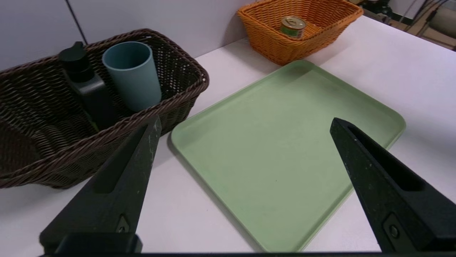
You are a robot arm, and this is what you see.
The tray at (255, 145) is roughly 0.269 m across.
